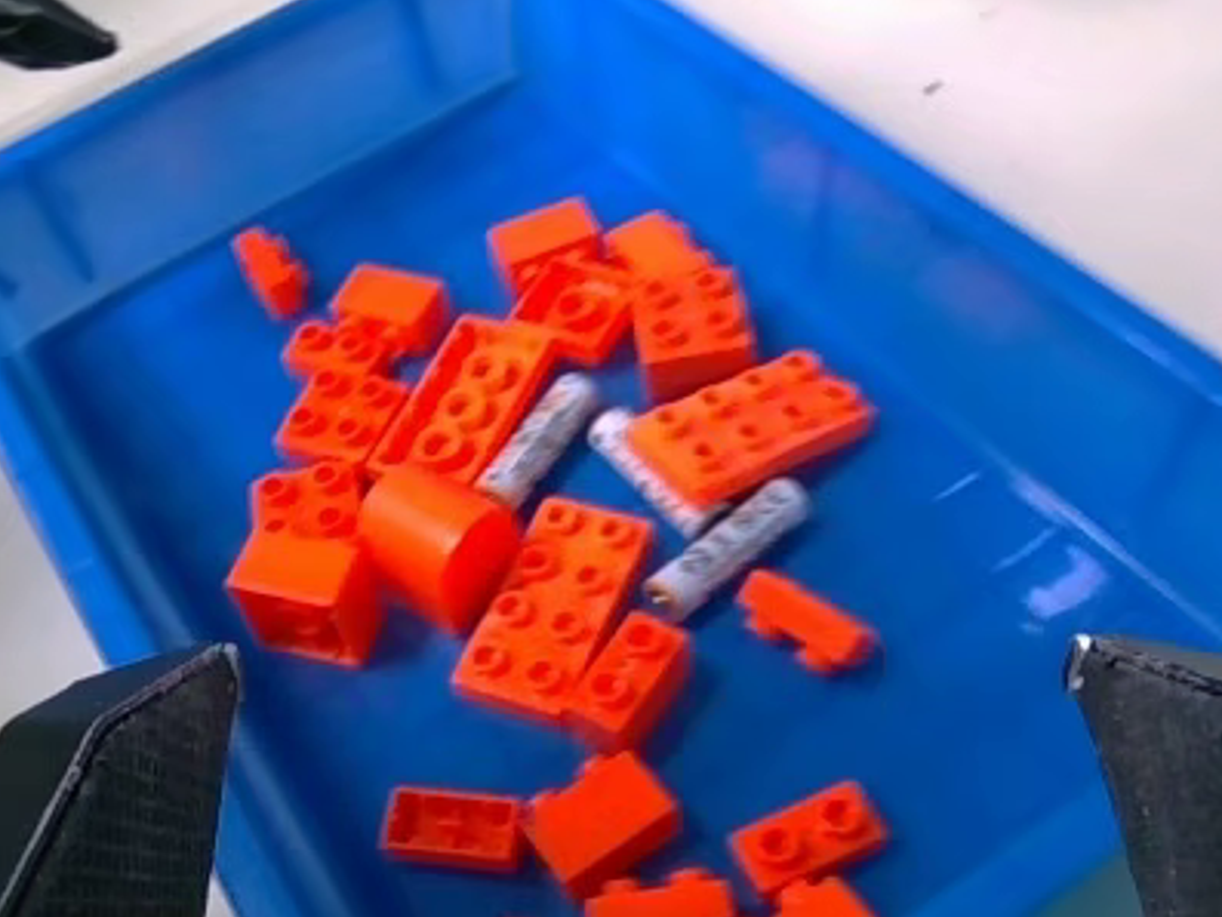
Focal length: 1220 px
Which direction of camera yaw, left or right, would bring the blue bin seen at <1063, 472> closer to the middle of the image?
right

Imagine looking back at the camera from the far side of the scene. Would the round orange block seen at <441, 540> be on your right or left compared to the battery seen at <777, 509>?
right

